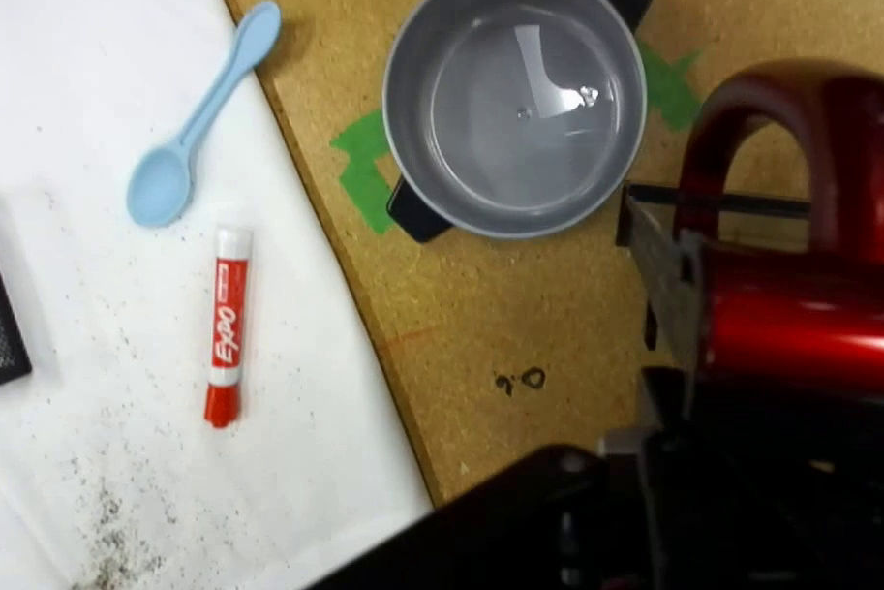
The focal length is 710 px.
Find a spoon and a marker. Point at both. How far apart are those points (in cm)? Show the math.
Spoon: pixel (163, 180), depth ≈ 40.1 cm
Marker: pixel (231, 236), depth ≈ 39.8 cm
Gap across the image ≈ 5.2 cm
Depth gap = 40.1 - 39.8 = 0.3 cm
Straight-line distance = √(gap across the image² + depth gap²) = √(5.2² + 0.3²) = 5.2 cm
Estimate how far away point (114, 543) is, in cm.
45.6
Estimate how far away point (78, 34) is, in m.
0.389
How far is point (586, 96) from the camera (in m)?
0.378
